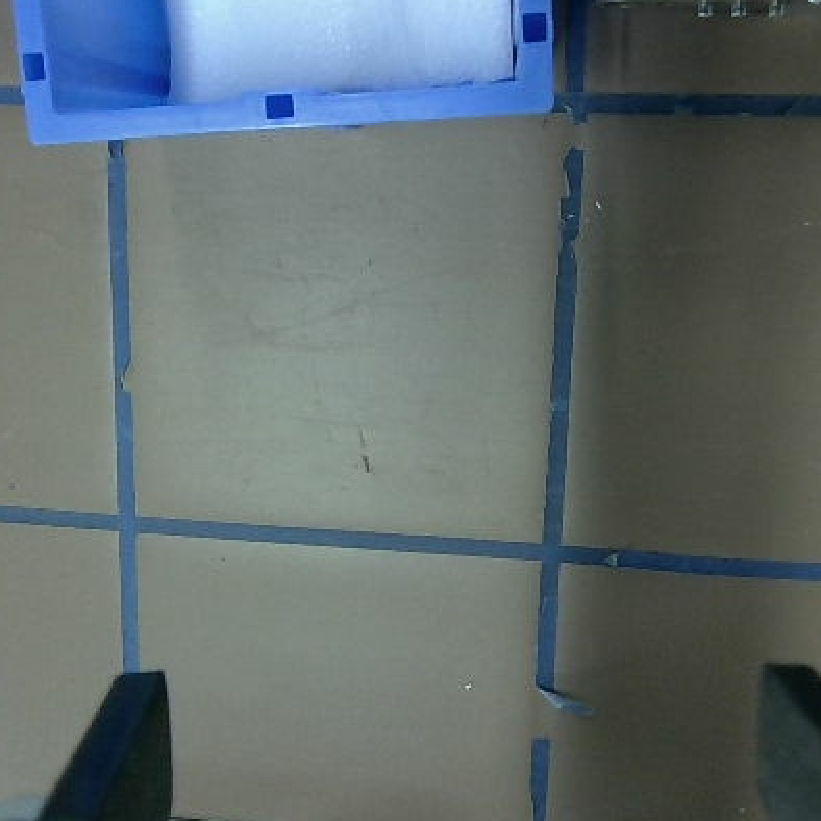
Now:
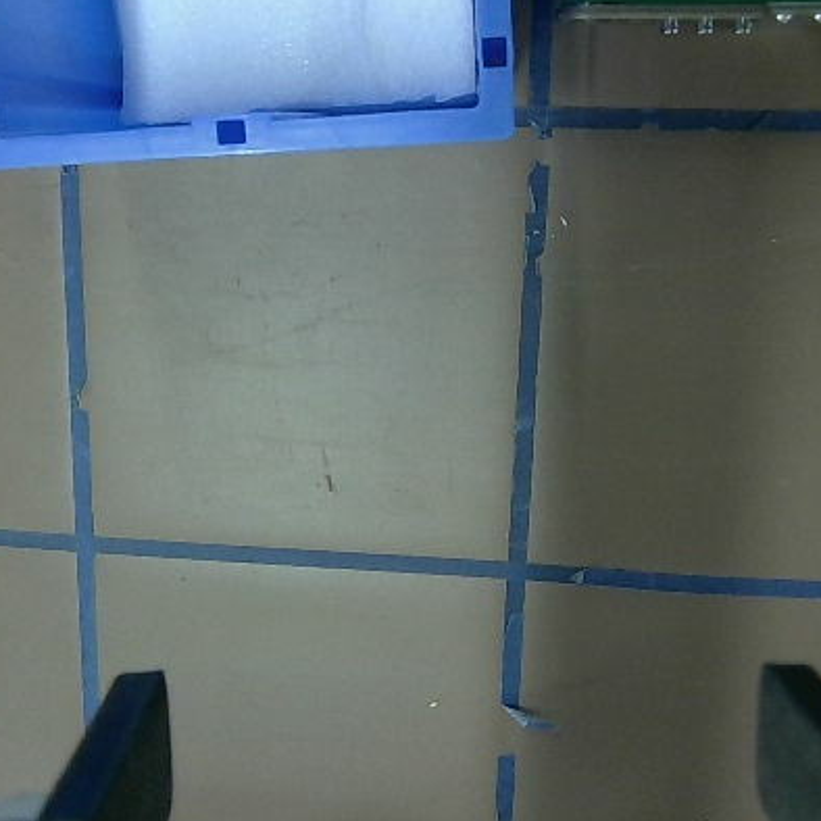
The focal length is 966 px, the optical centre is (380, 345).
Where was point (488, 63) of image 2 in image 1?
[529, 38]
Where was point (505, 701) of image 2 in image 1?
[539, 683]
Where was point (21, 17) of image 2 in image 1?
[77, 1]
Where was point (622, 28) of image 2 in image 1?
[656, 14]
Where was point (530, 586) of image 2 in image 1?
[565, 568]
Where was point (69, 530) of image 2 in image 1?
[111, 510]
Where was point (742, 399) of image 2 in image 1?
[776, 381]
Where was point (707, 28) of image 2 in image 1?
[740, 10]
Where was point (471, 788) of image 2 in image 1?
[505, 771]
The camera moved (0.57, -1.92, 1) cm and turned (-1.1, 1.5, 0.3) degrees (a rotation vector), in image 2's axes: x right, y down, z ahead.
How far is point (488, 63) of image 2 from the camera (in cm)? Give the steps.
Same point in image 1: (529, 38)
Lens distortion: small
With the camera's turn undone = (529, 38) rotated by (1.1, -1.5, -0.3) degrees = (502, 18)
Parallax in y = 18 - 63 = -45 px
Pixels from centre = 18 - 345 = -327 px
Depth = (focal length * move down - pixels from centre * move ahead) / parallax = (966 * (-1.92) - (-327) * 1) / (-45) = (-1854.72 - (-327)) / (-45) = -1527.72 / (-45) = 33.9 cm
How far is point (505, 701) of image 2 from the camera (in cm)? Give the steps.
Same point in image 1: (539, 683)
Lens distortion: small
With the camera's turn undone = (539, 683) rotated by (1.1, -1.5, -0.3) degrees = (514, 660)
Parallax in y = 660 - 701 = -41 px
Pixels from centre = 660 - 345 = 315 px
Depth = (focal length * move down - pixels from centre * move ahead) / parallax = (966 * (-1.92) - 315 * 1) / (-41) = (-1854.72 - 315) / (-41) = -2169.72 / (-41) = 52.9 cm
